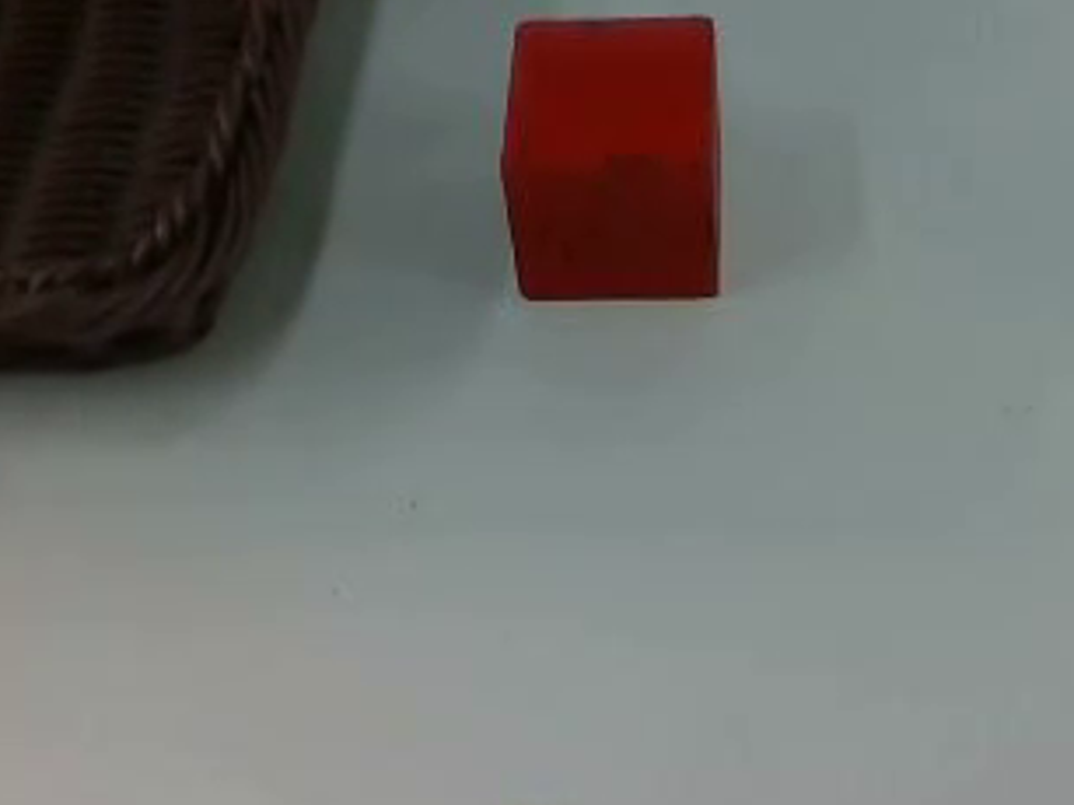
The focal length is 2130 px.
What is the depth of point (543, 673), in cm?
45.2
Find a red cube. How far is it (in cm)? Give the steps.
Location: (613, 96)
Edges: (610, 22), (610, 299)
Apparent size = 299 − 22 = 277 px
Actual size ≈ 6.6 cm
Distance = focal length × actual size / apparent size = 2130 × 6.6 / 277 = 50.8 cm
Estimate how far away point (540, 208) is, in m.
0.492
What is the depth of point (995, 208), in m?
0.535
